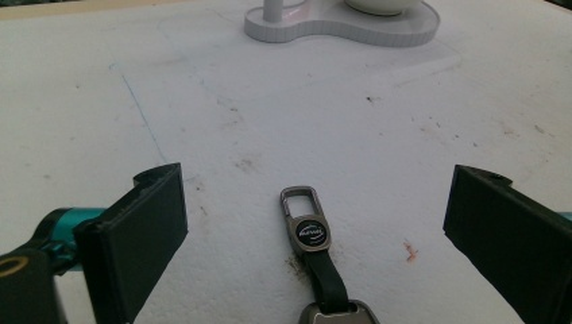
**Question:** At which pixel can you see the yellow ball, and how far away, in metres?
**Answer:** Not in this picture.

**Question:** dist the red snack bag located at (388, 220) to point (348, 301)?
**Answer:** Can't see any red snack bag.

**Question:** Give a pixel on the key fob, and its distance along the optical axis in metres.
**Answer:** (310, 236), 0.149 m

